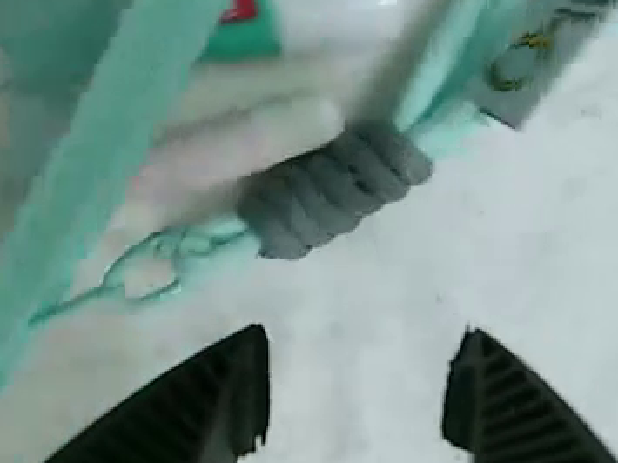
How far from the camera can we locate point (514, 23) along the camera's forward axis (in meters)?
0.177

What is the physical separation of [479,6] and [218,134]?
0.065m

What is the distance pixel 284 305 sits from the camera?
7.65 inches

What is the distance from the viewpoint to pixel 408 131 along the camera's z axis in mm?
182

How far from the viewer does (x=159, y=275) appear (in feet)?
0.620

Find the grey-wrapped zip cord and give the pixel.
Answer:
[336, 187]

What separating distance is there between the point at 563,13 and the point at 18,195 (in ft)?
0.420

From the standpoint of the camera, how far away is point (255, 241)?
18.1 cm

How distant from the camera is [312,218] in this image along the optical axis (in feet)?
0.585

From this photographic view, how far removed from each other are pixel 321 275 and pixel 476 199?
0.042 meters

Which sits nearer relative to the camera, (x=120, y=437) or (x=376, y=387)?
(x=120, y=437)

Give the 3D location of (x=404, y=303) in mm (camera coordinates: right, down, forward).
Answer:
(24, 18, 198)

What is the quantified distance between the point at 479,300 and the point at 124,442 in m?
0.119

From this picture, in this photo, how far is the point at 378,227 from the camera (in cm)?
19.2

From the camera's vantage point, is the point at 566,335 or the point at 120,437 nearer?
the point at 120,437

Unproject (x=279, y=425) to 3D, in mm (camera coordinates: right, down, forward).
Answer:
(-8, 51, 205)

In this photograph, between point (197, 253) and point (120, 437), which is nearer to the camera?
point (120, 437)

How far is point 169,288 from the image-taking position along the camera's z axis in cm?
18.7
